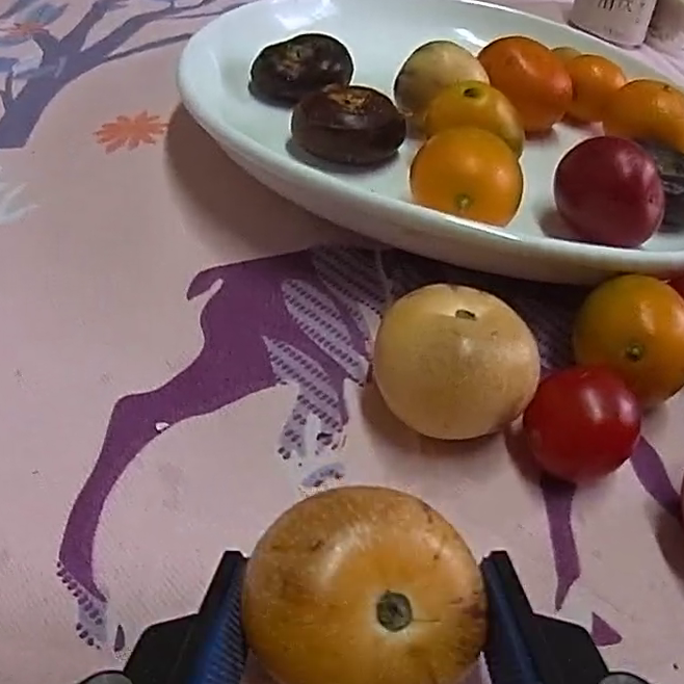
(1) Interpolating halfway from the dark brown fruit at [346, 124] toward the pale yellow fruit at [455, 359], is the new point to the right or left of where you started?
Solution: right
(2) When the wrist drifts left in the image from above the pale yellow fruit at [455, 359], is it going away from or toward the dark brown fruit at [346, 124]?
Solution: toward
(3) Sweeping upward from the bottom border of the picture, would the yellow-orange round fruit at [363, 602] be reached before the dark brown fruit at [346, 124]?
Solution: yes
